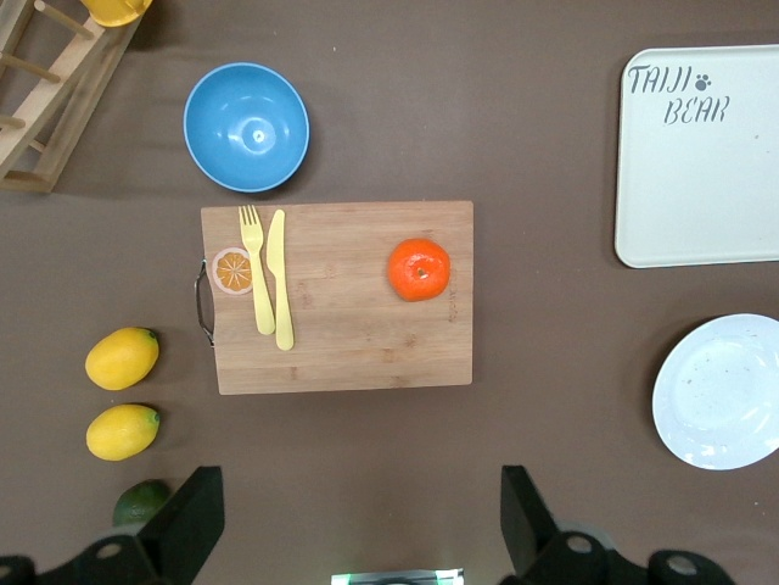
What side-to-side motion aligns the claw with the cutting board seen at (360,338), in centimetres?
Left: 3.2 centimetres
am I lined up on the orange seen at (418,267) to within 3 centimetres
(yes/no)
No
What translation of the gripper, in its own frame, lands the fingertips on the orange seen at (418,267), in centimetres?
Right: 3.7 centimetres; up: 6.3 centimetres; forward: 38.0 centimetres
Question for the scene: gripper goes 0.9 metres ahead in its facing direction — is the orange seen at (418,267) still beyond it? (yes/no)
No
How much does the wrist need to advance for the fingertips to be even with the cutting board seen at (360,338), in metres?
0.442 metres
